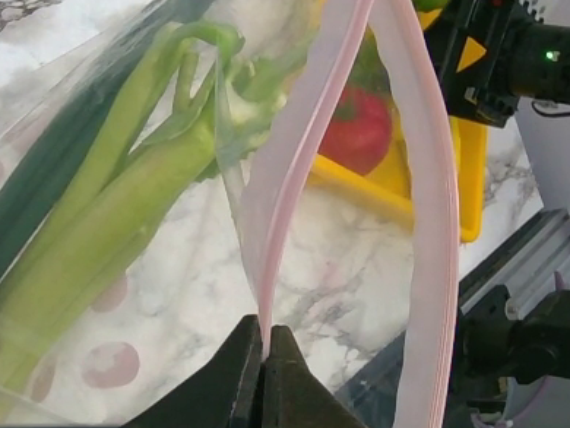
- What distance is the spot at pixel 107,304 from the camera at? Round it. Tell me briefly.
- Estimated at 40 cm.
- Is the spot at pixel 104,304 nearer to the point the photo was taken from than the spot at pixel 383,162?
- Yes
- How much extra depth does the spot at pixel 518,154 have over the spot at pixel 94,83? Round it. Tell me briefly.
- by 37 cm
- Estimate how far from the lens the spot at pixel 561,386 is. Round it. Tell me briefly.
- Maybe 76 cm.
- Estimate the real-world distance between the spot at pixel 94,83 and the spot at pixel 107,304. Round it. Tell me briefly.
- Roughly 16 cm in a straight line.
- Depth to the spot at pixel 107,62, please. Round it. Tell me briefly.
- 43 cm, roughly.
